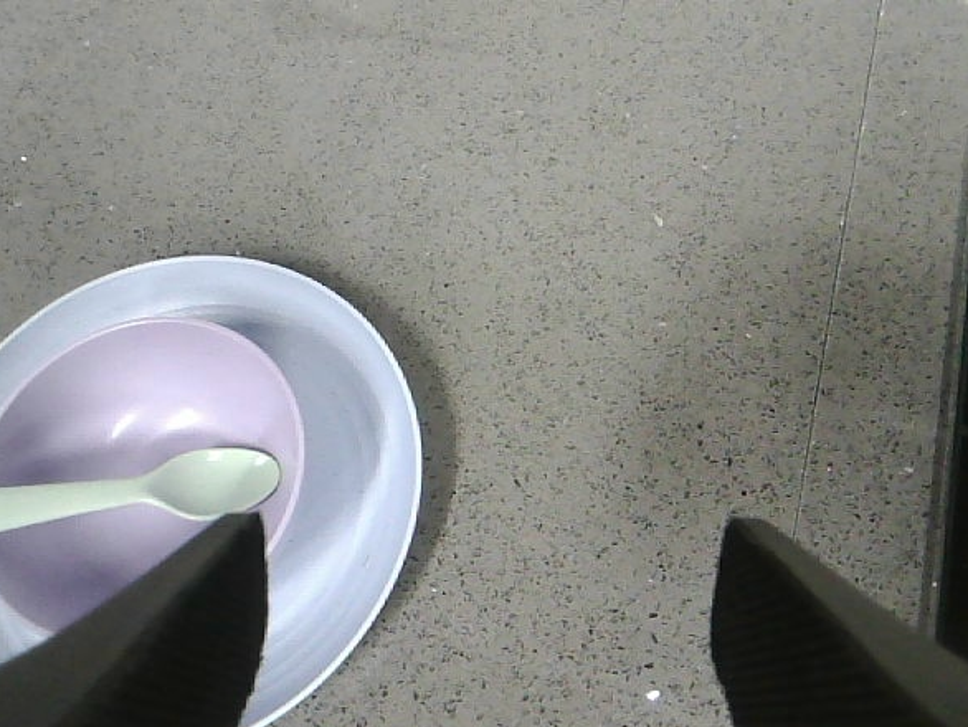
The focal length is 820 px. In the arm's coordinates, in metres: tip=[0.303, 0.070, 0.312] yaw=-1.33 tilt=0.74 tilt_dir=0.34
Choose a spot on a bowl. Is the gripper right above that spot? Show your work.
Bowl: pixel (146, 392)
Where the gripper would land: (535, 646)
Offset right in the picture ≈ -0.179 m
Offset up in the picture ≈ 0.109 m
Picture right, in the arm's axes = (cos(yaw), sin(yaw)) = (cos(-1.33), sin(-1.33)) = (0.238, -0.971)
Picture up, in the arm's axes = (-sin(yaw), cos(yaw)) = (0.971, 0.238)
Move = offset right × picture right + offset up × picture up = -0.179 × (0.238, -0.971) + 0.109 × (0.971, 0.238) = (0.063, 0.200) m
New position = tip + move = (0.303, 0.070) + (0.063, 0.200) = (0.366, 0.270) m
Length of the move = √(0.063² + 0.200²) = 0.210 m
Lined up (within 0.02 m)? 0.210 ≥ 0.02, so no
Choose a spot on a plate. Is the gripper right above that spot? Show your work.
Plate: pixel (337, 557)
Where the gripper would land: (535, 646)
Offset right in the picture ≈ -0.086 m
Offset up in the picture ≈ 0.036 m
Picture right, in the arm's axes = (cos(yaw), sin(yaw)) = (cos(-1.33), sin(-1.33)) = (0.238, -0.971)
Picture up, in the arm's axes = (-sin(yaw), cos(yaw)) = (0.971, 0.238)
Move = offset right × picture right + offset up × picture up = -0.086 × (0.238, -0.971) + 0.036 × (0.971, 0.238) = (0.014, 0.092) m
New position = tip + move = (0.303, 0.070) + (0.014, 0.092) = (0.317, 0.162) m
Length of the move = √(0.014² + 0.092²) = 0.093 m
Lined up (within 0.02 m)? 0.093 ≥ 0.02, so no
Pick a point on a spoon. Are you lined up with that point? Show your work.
Spoon: pixel (205, 483)
Where the gripper would land: (535, 646)
Offset right in the picture ≈ -0.144 m
Offset up in the picture ≈ 0.066 m
Picture right, in the arm's axes = (cos(yaw), sin(yaw)) = (cos(-1.33), sin(-1.33)) = (0.238, -0.971)
Picture up, in the arm's axes = (-sin(yaw), cos(yaw)) = (0.971, 0.238)
Move = offset right × picture right + offset up × picture up = -0.144 × (0.238, -0.971) + 0.066 × (0.971, 0.238) = (0.030, 0.156) m
New position = tip + move = (0.303, 0.070) + (0.030, 0.156) = (0.333, 0.226) m
Length of the move = √(0.030² + 0.156²) = 0.159 m
Lined up (within 0.02 m)? 0.159 ≥ 0.02, so no
